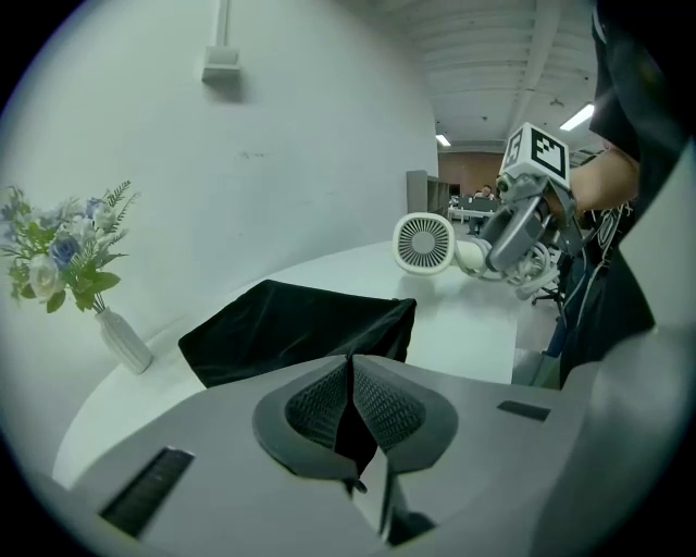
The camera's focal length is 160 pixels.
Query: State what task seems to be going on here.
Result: Someone seems to be using hand-held grippers to handle a hair dryer near a dark cloth, perhaps to dry it.
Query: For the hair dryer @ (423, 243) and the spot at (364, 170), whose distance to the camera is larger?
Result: The spot at (364, 170)
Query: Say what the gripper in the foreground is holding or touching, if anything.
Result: Its jaws look closed at the edge of the dark cloth, so it may be gripping or touching it, though this view doesn't make it certain.
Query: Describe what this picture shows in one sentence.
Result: A wide-angle view over a gripper's closed jaws shows a white table with a dark cloth and a vase of flowers, while a person on the right holds a second gripper with a cream hair dryer.
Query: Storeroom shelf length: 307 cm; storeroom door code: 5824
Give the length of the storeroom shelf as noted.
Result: The storeroom shelf is noted as 307 cm long.
